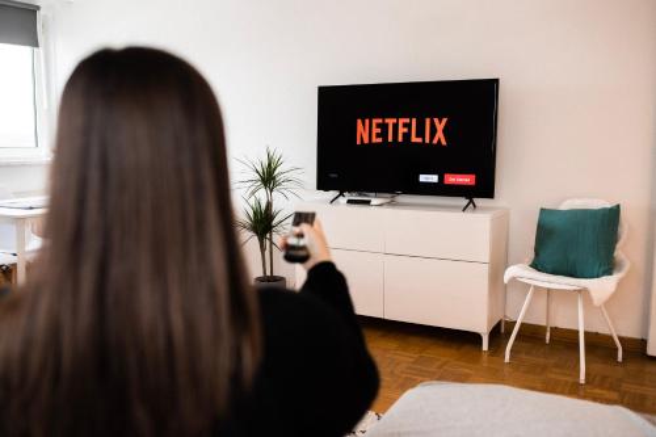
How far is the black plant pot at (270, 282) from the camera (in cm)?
452.9
